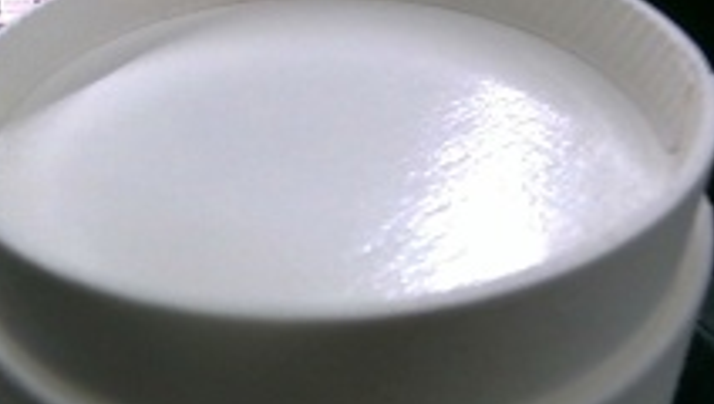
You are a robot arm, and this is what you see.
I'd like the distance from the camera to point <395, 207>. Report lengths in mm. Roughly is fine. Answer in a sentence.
The range from the camera to point <395, 207> is 69 millimetres.
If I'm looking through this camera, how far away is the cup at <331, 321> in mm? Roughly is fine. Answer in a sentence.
In this image, the depth of the cup at <331, 321> is roughly 44 millimetres.
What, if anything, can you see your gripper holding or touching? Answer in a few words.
Nothing visible; no gripper in view.
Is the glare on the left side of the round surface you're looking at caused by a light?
The bright glare is on the right side of the surface, not the left, and it looks like reflected light.
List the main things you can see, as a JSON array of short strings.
["round white container", "dark background"]
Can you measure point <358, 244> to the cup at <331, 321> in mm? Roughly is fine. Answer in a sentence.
The actual distance between point <358, 244> and the cup at <331, 321> is close to 21 millimetres.
